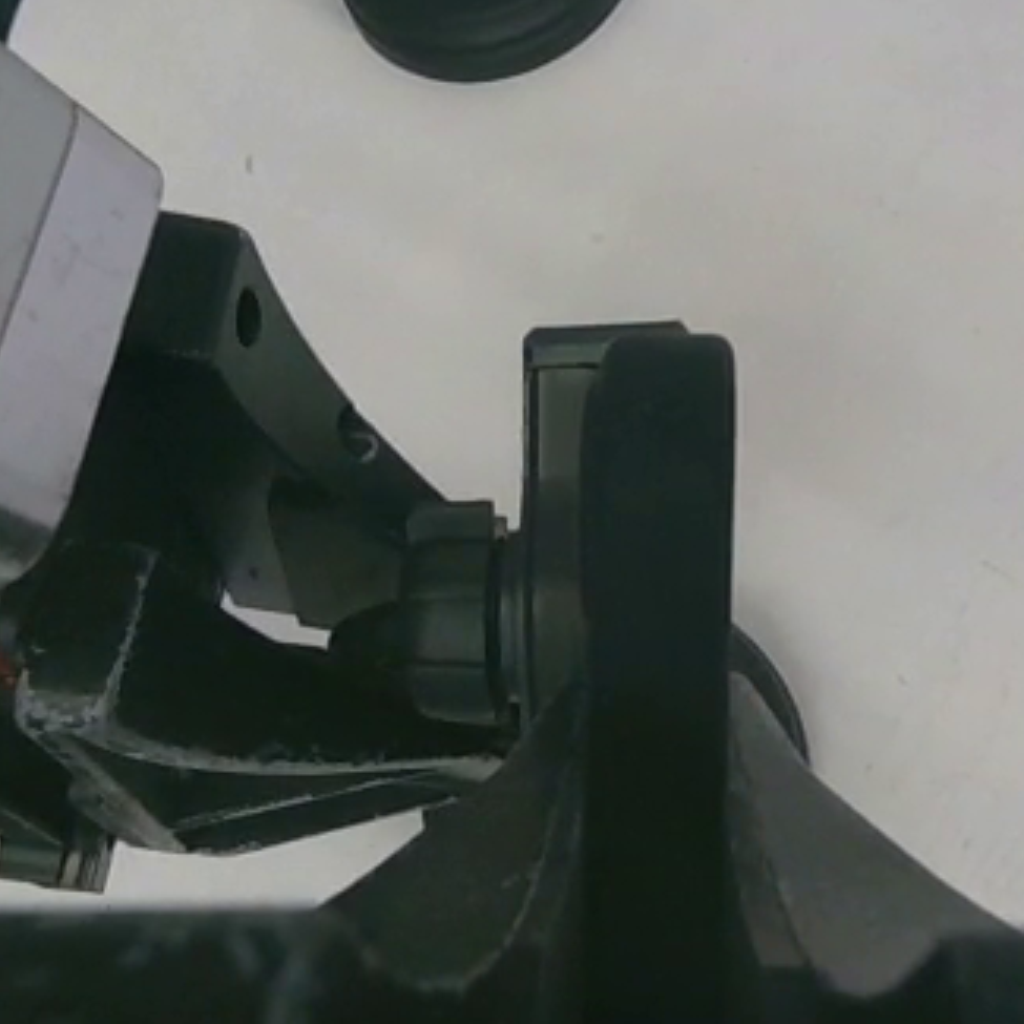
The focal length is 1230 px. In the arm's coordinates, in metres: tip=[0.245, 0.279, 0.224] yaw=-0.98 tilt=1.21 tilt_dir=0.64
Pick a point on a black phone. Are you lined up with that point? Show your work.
Black phone: pixel (660, 729)
Going straight down, the gripper lands at: (657, 700)
Gap right in the picture ≈ 0.006 m
Gap up in the picture ≈ -0.010 m
Picture right, in the arm's axes = (cos(yaw), sin(yaw)) = (cos(-0.98), sin(-0.98)) = (0.557, -0.830)
Picture up, in the arm's axes = (-sin(yaw), cos(yaw)) = (0.830, 0.557)
Move = gap right × picture right + gap up × picture up = 0.006 × (0.557, -0.830) + (-0.010) × (0.830, 0.557) = (-0.005, -0.011) m
Target = tip + move = (0.245, 0.279) + (-0.005, -0.011) = (0.240, 0.268) m
Distance to move = √((-0.005)² + (-0.011)²) = 0.012 m
Lined up (within 0.02 m)? 0.012 < 0.02, so yes
